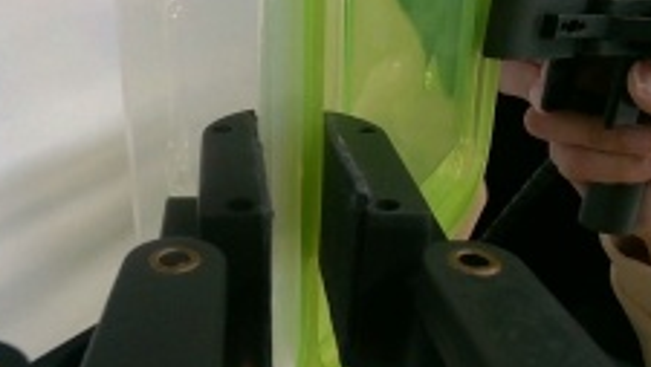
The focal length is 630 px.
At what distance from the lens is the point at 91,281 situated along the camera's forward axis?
18.5 cm

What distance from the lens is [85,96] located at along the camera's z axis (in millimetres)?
212

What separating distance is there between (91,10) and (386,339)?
0.640ft

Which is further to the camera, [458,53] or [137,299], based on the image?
[458,53]

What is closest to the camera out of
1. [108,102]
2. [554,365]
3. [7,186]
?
[554,365]

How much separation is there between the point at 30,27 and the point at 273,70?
0.448ft

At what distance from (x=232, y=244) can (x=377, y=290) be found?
0.067 ft

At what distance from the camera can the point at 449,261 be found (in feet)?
0.26

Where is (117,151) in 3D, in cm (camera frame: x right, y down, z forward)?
(-7.4, -1.1, 21.5)

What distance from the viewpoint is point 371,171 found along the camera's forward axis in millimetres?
94

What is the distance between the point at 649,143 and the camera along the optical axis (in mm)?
280

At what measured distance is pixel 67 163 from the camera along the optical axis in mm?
194

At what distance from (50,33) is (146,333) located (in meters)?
0.18

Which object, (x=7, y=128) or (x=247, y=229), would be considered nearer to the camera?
(x=247, y=229)

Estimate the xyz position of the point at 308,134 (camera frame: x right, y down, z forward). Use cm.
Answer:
(-0.3, -0.9, 11.0)

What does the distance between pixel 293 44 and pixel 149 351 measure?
63 millimetres

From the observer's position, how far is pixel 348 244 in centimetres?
8.9

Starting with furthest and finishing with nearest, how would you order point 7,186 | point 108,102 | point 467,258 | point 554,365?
point 108,102
point 7,186
point 467,258
point 554,365

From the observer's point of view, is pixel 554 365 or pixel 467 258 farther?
pixel 467 258

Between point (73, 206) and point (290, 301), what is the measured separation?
104 mm

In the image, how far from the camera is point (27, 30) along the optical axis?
202 millimetres

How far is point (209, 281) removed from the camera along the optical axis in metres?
0.07

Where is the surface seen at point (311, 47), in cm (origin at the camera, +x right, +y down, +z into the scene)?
(-0.3, -2.3, 10.7)
